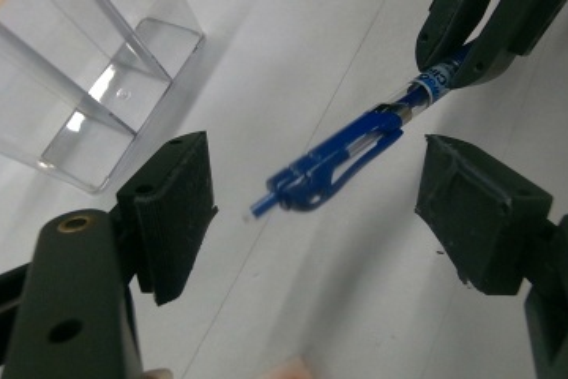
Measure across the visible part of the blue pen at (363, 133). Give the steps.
Actual span ≈ 1.4 cm
Edges: (354, 120), (377, 153)
Span in pixels = √((377 − 354)² + (153 − 120)²) = 40 px
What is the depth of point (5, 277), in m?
0.07
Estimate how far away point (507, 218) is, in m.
0.07
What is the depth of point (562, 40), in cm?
18.3
